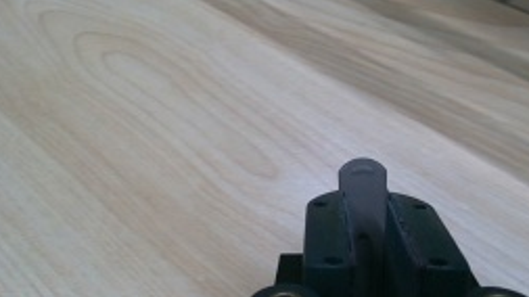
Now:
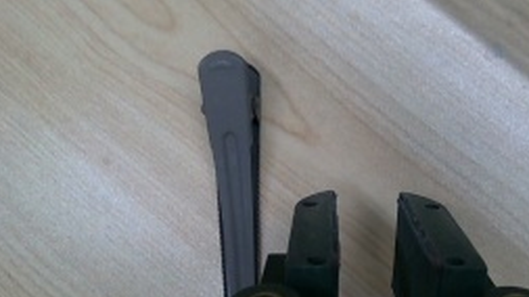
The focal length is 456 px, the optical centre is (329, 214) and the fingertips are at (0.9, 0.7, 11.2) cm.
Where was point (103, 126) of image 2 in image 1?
[203, 249]
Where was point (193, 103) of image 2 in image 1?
[287, 231]
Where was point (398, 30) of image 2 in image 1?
[464, 181]
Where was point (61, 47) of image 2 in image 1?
[179, 189]
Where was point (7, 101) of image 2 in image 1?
[121, 227]
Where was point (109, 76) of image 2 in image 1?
[216, 210]
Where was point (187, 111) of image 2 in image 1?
[281, 239]
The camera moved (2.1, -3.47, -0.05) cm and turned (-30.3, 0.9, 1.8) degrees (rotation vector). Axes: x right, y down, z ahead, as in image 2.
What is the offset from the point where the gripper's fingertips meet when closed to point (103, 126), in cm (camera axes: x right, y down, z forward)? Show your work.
Same point in image 1: (203, 249)
Lens distortion: small
Without the rotation = (203, 249) rotated by (30.3, -0.9, -1.8) degrees = (178, -3)
Shift in y = -3 - 126 = -129 px
Pixels from centre = -3 - 214 = -217 px
Depth = (focal length * move down - pixels from centre * move ahead) / shift = (456 * (-3.47) - (-217) * (-0.05)) / (-129) = (-1582.32 - 10.85) / (-129) = -1593.17 / (-129) = 12.4 cm
Right of the camera = (x - centre x) * depth / focal length = (103 - 329) * 12.4 / 456 = -6.1 cm
Down from the camera = (y - centre y) * depth / focal length = (126 - 214) * 12.4 / 456 = -2.4 cm
Offset = (right, down, depth) - fingertips = (-6.1, -2.4, 12.4) - (0.9, 0.7, 11.2) = (-7.0, -3.1, 1.2) cm
Between the fingers? no
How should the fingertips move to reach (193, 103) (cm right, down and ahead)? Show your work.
Same point in image 1: (287, 231)
Lens distortion: small
Without the rotation = (287, 231) rotated by (30.3, -0.9, -1.8) degrees = (270, -29)
Shift in y = -29 - 103 = -132 px
Pixels from centre = -29 - 214 = -243 px
Depth = (focal length * move down - pixels from centre * move ahead) / shift = (456 * (-3.47) - (-243) * (-0.05)) / (-132) = (-1582.32 - 12.15) / (-132) = -1594.47 / (-132) = 12.1 cm
Right of the camera = (x - centre x) * depth / focal length = (193 - 329) * 12.1 / 456 = -3.6 cm
Down from the camera = (y - centre y) * depth / focal length = (103 - 214) * 12.1 / 456 = -2.9 cm
Offset = (right, down, depth) - fingertips = (-3.6, -2.9, 12.1) - (0.9, 0.7, 11.2) = (-4.5, -3.6, 0.9) cm
Between the fingers? no
